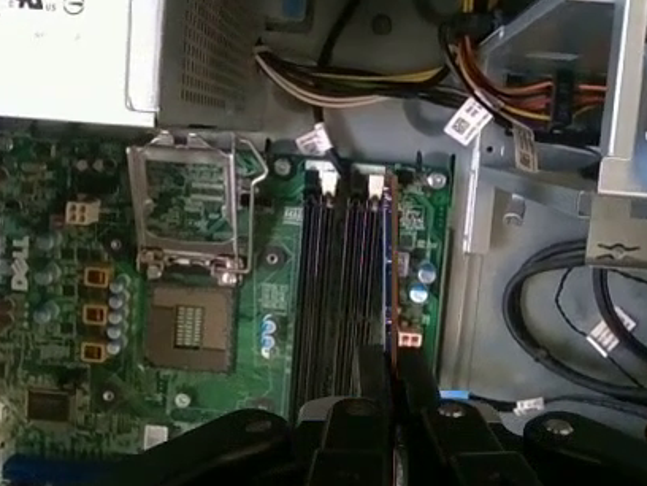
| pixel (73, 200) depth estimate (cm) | 29.9 |
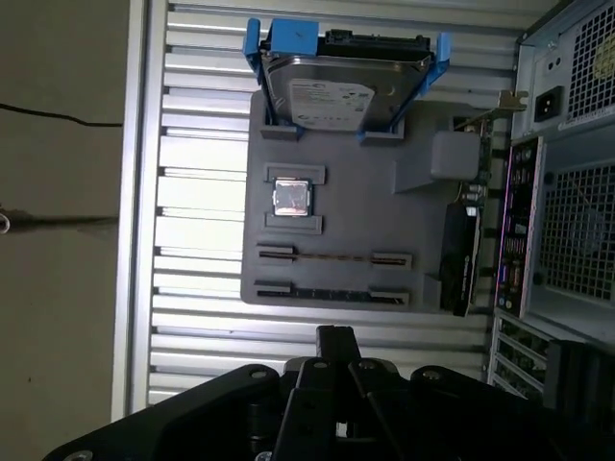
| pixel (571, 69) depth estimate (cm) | 30.7 |
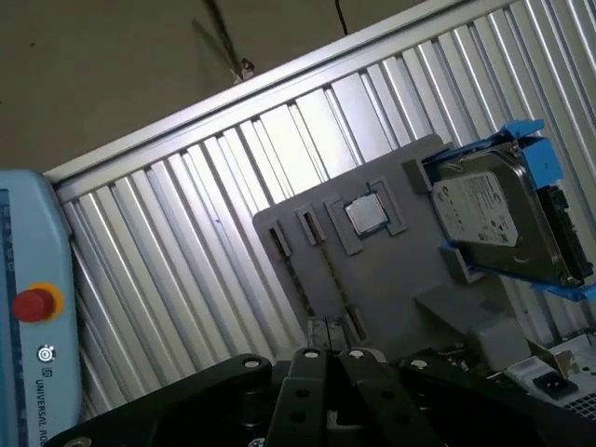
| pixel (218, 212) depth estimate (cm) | 37.2 |
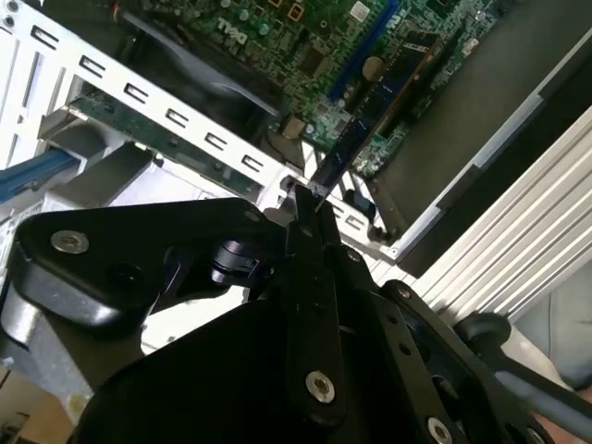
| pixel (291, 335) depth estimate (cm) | 7.0 |
